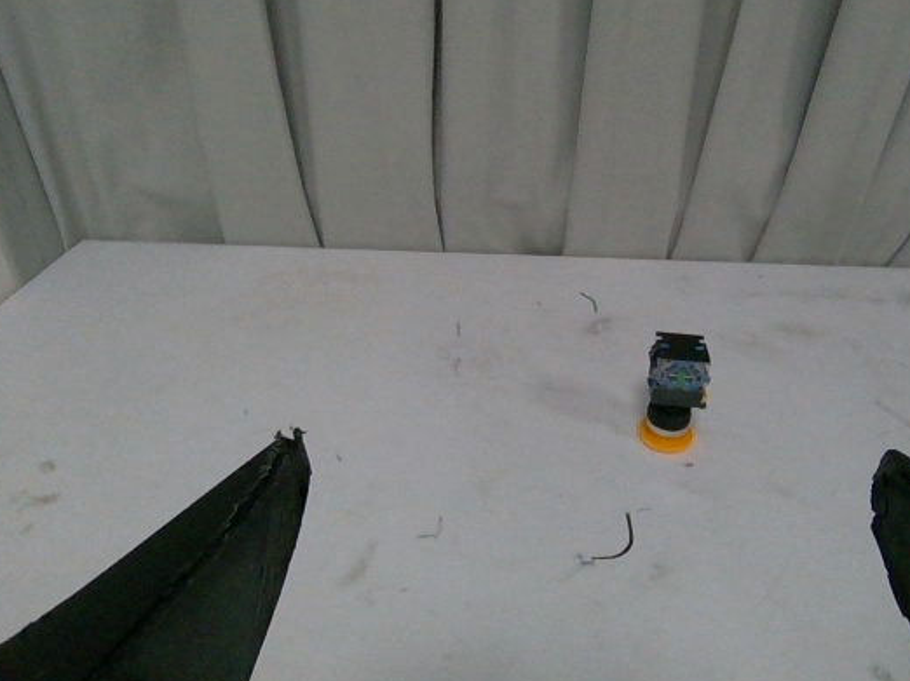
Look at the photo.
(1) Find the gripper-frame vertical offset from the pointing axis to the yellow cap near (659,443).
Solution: 0.254 meters down.
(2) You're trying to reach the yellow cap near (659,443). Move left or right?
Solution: Right.
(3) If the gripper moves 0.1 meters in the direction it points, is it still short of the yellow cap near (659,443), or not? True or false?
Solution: True.
